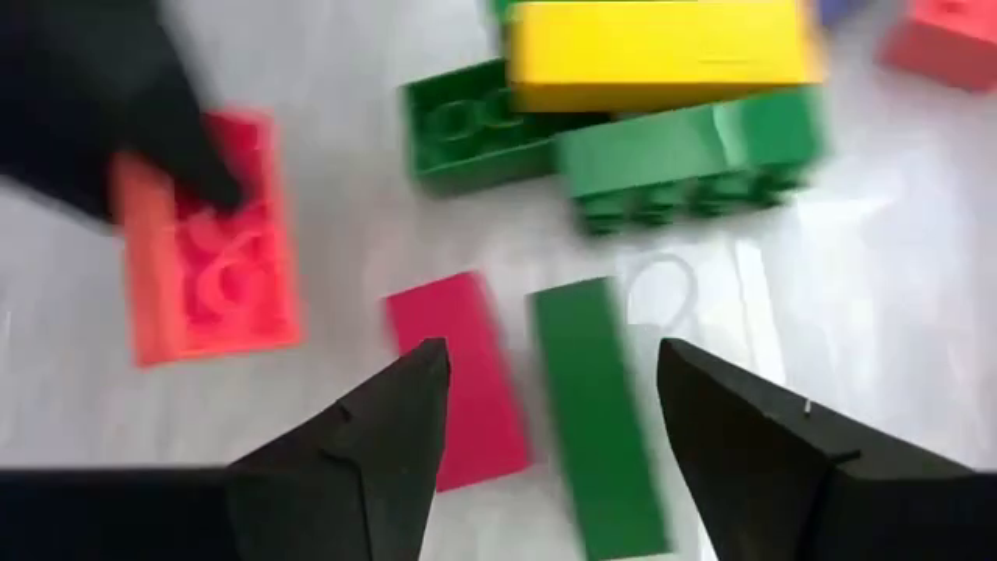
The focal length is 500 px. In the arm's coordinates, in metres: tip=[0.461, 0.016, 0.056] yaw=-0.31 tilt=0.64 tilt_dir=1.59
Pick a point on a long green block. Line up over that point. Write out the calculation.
Long green block: pixel (600, 413)
Going straight down, the gripper lands at: (563, 376)
Offset right in the image ≈ 0.011 m
Offset up in the image ≈ -0.010 m
Image right, in the arm's axes = (cos(yaw), sin(yaw)) = (cos(-0.31), sin(-0.31)) = (0.952, -0.305)
Image up, in the arm's axes = (-sin(yaw), cos(yaw)) = (0.305, 0.952)
Move = offset right · image right + offset up · image up = 0.011 · (0.952, -0.305) + (-0.010) · (0.305, 0.952) = (0.007, -0.013) m
New position = tip + move = (0.461, 0.016) + (0.007, -0.013) = (0.468, 0.003) m
Length of the move = √(0.007² + (-0.013)²) = 0.015 m
Lined up before moving (within 0.02 m)? 0.015 < 0.02, so yes
